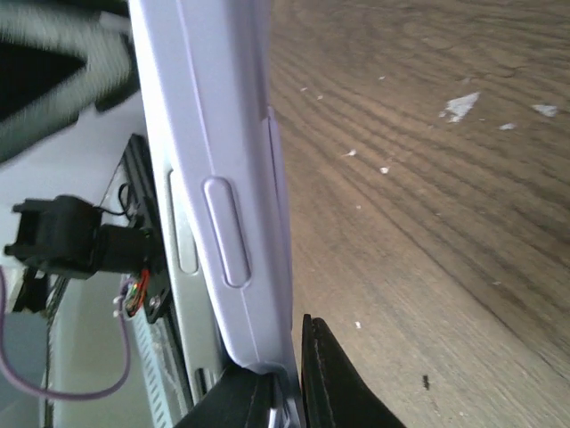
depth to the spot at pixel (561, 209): 15.7 cm
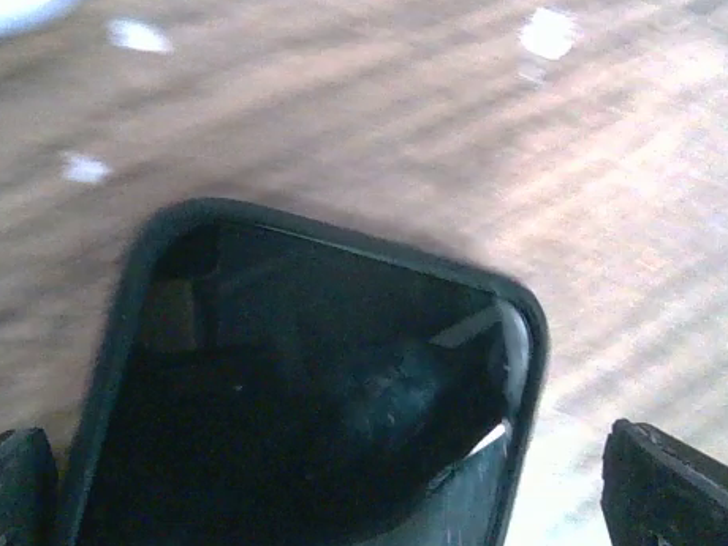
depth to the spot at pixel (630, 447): 9.0 cm
